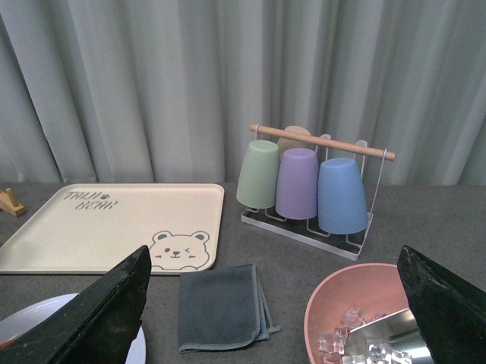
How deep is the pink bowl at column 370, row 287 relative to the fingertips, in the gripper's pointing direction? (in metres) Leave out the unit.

0.188

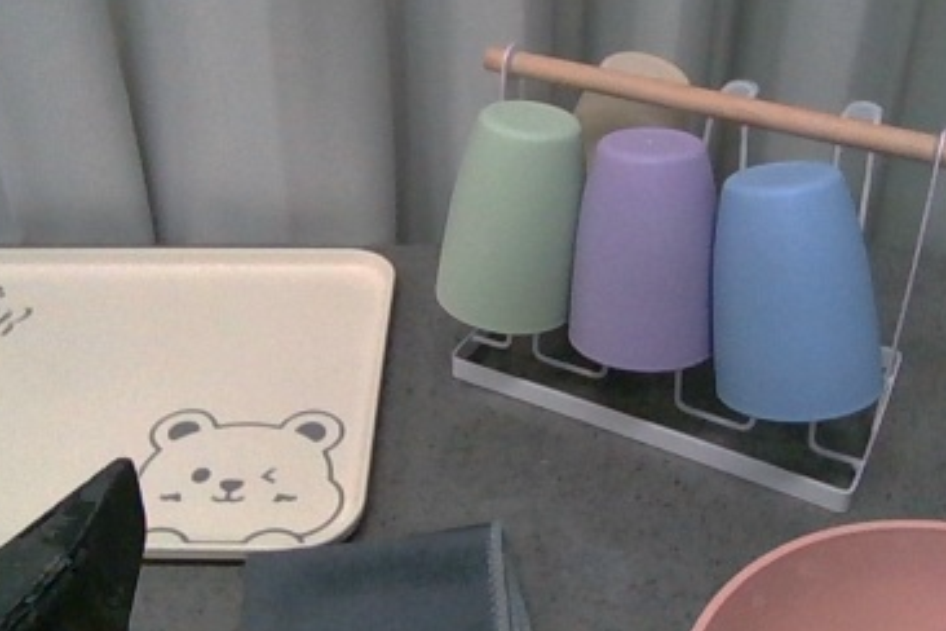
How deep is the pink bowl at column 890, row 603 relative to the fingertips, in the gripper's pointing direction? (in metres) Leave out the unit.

0.188

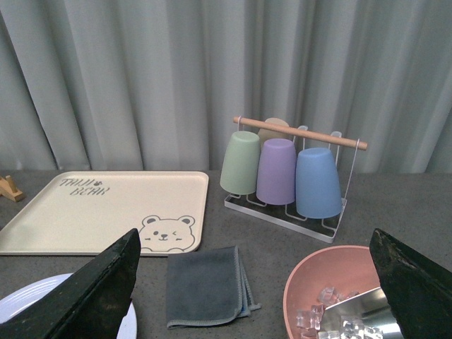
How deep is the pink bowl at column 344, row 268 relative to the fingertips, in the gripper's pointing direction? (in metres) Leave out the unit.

0.188

